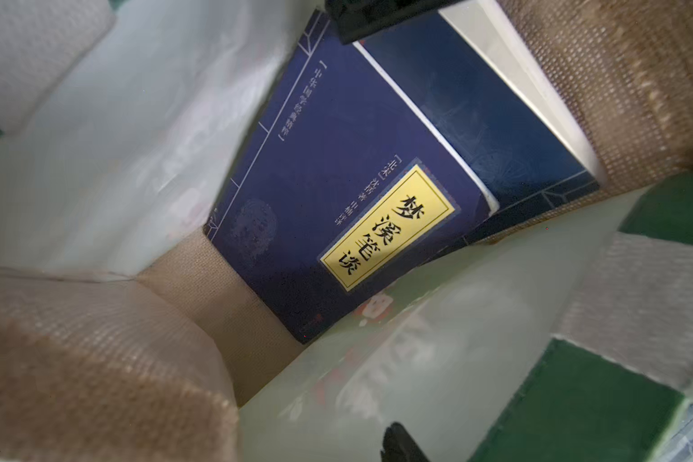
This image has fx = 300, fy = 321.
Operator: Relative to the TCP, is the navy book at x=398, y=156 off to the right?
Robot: yes
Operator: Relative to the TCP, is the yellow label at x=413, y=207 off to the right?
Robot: yes
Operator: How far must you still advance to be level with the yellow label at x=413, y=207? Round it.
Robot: Along the tool axis, the yellow label at x=413, y=207 sits beyond the tool tip by 4 inches.
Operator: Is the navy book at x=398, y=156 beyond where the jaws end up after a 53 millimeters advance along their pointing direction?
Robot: yes
